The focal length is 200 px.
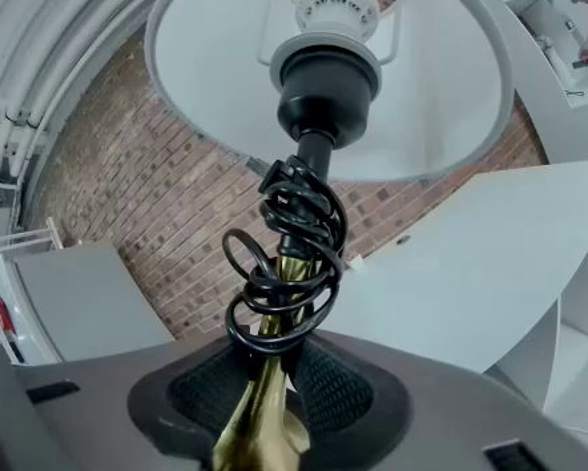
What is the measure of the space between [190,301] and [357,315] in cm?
77.7

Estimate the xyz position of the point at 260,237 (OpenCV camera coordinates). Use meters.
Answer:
(-0.139, 0.009, 0.815)

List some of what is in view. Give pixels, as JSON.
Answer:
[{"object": "brass stem", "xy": [257, 446]}, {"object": "black cord", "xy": [295, 236]}]

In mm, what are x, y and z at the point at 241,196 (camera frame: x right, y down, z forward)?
(-214, -161, 792)

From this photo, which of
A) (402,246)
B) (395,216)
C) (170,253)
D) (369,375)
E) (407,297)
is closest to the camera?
(369,375)

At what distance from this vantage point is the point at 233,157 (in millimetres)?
767

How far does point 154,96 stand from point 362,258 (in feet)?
4.085

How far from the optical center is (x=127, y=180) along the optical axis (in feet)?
2.673

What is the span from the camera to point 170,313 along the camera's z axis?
3.009ft

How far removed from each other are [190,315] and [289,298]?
3.388 ft

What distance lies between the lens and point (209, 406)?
62 mm

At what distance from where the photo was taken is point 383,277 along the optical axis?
0.608 m

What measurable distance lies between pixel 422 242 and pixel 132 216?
50.44 inches

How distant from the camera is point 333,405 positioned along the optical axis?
0.222 feet

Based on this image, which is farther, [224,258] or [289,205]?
[224,258]

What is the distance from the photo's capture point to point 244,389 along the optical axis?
0.090 metres

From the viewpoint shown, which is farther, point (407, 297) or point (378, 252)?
point (378, 252)

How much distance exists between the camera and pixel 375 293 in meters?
0.566
